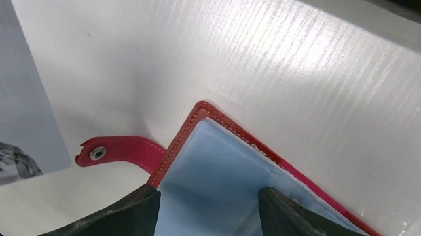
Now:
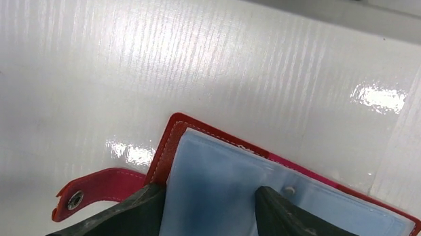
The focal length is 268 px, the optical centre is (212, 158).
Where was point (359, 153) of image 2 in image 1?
[394, 198]
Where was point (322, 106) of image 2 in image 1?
[364, 135]
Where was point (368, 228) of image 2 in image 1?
out of view
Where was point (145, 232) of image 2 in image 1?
on the gripper
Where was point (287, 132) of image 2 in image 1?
[317, 152]
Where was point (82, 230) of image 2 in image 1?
on the gripper
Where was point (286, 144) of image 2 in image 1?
[312, 163]
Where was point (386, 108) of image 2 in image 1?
out of view
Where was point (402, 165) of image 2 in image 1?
out of view
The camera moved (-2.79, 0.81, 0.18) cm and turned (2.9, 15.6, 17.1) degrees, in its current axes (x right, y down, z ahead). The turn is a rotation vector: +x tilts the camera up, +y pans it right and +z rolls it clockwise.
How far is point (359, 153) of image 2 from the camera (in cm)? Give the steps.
Same point in image 1: (394, 198)
Lens distortion: small
Corrected for the turn = (394, 198) rotated by (-2.9, -15.6, -17.1) degrees = (308, 167)
Disparity in x = 308 - 359 = -51 px
Pixels from centre = 308 - 212 = 96 px
Depth = (focal length * move right - pixels from centre * move ahead) / disparity = (268 * (-2.79) - 96 * 0.18) / (-51) = (-747.72 - 17.28) / (-51) = -765 / (-51) = 15.0 cm
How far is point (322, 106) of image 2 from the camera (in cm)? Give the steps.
Same point in image 1: (364, 135)
Lens distortion: small
Corrected for the turn = (364, 135) rotated by (-2.9, -15.6, -17.1) degrees = (269, 121)
Disparity in x = 269 - 322 = -53 px
Pixels from centre = 269 - 212 = 57 px
Depth = (focal length * move right - pixels from centre * move ahead) / disparity = (268 * (-2.79) - 57 * 0.18) / (-53) = (-747.72 - 10.26) / (-53) = -757.98 / (-53) = 14.3 cm
